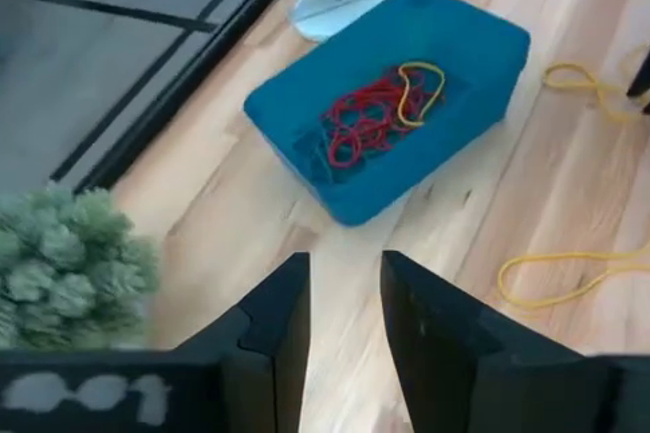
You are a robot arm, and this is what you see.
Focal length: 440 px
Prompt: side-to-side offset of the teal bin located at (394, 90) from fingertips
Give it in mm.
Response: right 63

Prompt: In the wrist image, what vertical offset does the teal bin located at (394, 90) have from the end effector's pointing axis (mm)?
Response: up 13

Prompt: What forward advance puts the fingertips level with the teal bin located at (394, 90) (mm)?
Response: 292

